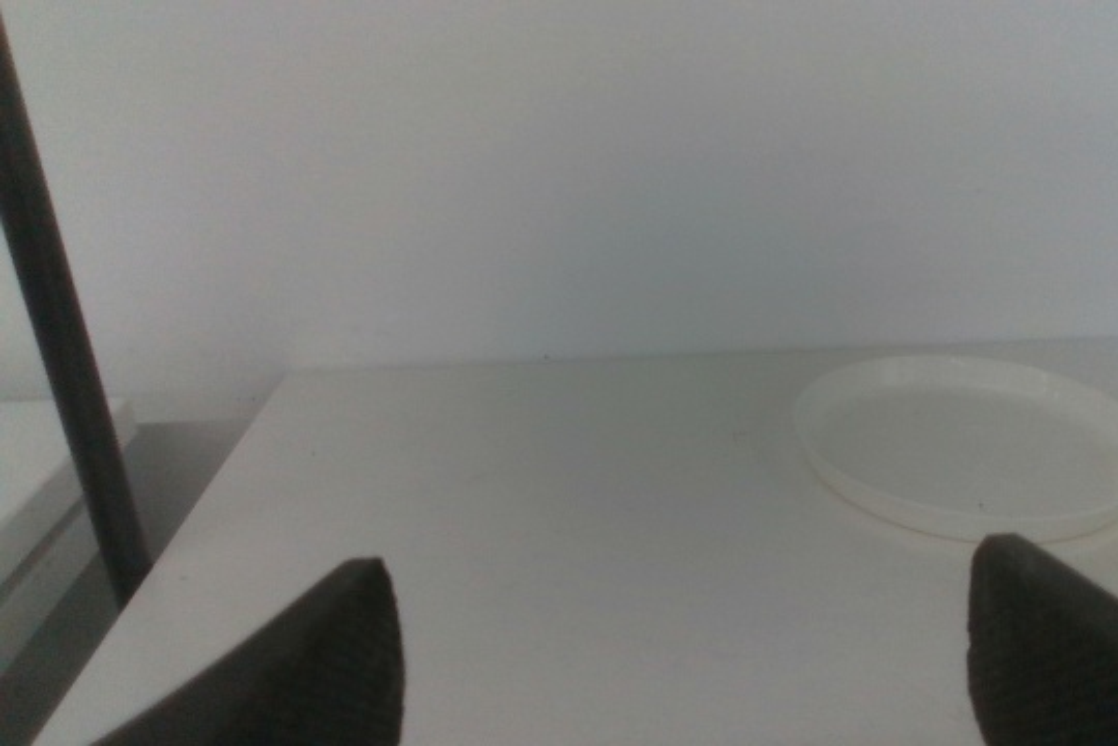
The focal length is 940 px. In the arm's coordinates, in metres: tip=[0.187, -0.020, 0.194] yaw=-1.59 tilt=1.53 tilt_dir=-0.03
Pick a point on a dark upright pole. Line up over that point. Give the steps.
Dark upright pole: at (63, 311)
Going straight down, the gripper lands: below the image
Error right in the image ≈ -0.252 m
Error up in the image ≈ 0.279 m
Image right, in the arm's axes = (cos(yaw), sin(yaw)) = (cos(-1.59), sin(-1.59)) = (-0.019, -1.000)
Image up, in the arm's axes = (-sin(yaw), cos(yaw)) = (1.000, -0.019)
Move = error right × image right + error up × image up = -0.252 × (-0.019, -1.000) + 0.279 × (1.000, -0.019) = (0.284, 0.247) m
Goal = tip + move = (0.187, -0.020) + (0.284, 0.247) = (0.471, 0.227) m
Length of the move = √(0.284² + 0.247²) = 0.376 m
Lined up to begin with (within 0.02 m)? 0.376 ≥ 0.02, so no
